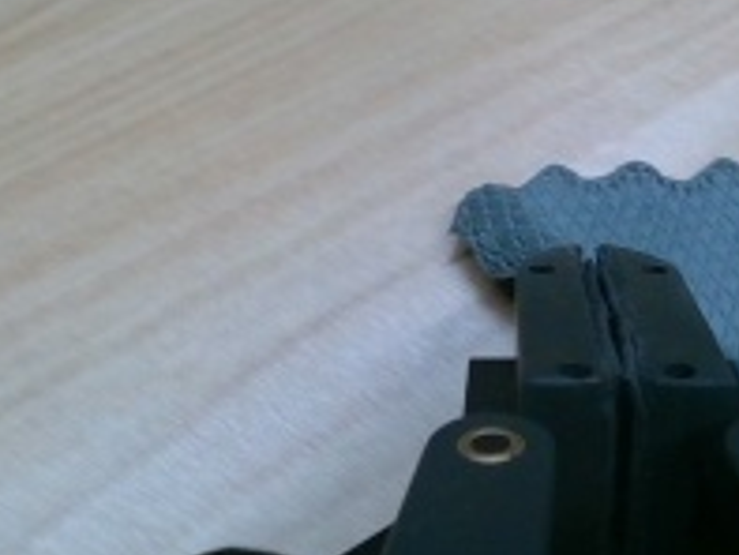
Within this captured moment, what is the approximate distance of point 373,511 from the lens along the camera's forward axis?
10.5 cm

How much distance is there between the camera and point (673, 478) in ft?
0.240

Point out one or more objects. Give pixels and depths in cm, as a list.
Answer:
- desk (91, 103): 14.3 cm

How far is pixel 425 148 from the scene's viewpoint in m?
0.132

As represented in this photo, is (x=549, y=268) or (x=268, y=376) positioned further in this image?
(x=268, y=376)

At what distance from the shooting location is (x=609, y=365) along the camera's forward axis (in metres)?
0.078

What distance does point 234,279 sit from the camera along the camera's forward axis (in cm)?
12.4

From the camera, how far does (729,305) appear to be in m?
0.096

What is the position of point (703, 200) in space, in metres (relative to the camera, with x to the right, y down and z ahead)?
(0.046, -0.011, 0.106)

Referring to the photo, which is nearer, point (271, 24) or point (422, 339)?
point (422, 339)

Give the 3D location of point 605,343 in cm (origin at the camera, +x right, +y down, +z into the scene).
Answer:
(2.5, 0.7, 8.3)

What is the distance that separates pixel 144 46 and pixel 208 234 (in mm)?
42

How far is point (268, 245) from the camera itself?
12.6 cm

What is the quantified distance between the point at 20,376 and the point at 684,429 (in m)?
0.089

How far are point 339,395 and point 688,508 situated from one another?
0.053 meters

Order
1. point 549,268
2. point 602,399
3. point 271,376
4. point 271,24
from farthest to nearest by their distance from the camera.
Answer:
point 271,24
point 271,376
point 549,268
point 602,399

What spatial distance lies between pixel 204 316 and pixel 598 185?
0.192 feet

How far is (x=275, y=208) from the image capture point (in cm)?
12.9
